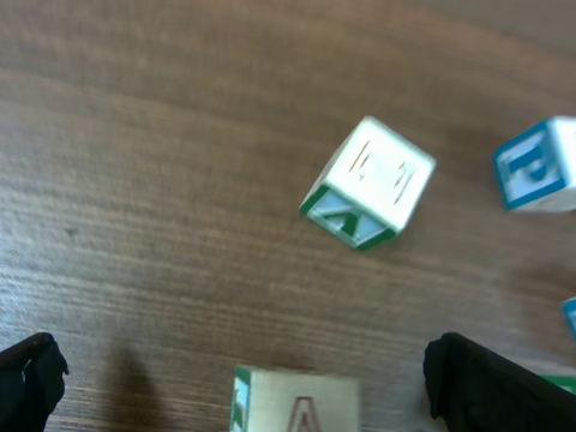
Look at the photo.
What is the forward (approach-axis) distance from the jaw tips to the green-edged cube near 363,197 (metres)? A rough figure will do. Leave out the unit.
0.05
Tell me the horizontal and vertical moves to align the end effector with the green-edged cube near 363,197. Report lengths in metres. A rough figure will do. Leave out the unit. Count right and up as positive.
(0.04, 0.02)
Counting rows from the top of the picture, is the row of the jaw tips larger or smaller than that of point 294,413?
smaller
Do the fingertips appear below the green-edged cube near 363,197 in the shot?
yes
